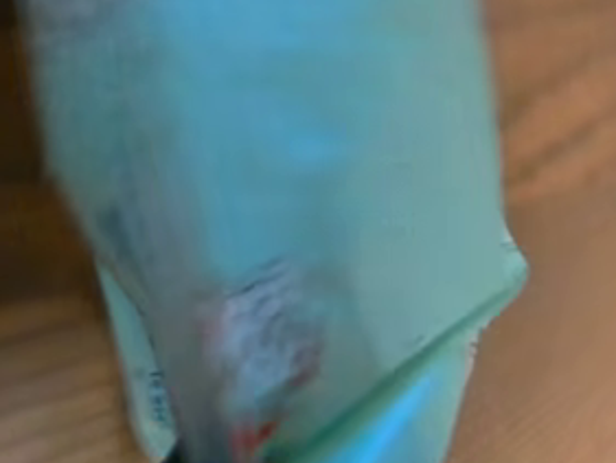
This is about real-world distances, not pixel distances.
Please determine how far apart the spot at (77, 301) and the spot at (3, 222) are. 2.1 centimetres
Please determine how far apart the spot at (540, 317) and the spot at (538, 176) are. 5.1 centimetres
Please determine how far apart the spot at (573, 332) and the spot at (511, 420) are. 4.9 centimetres
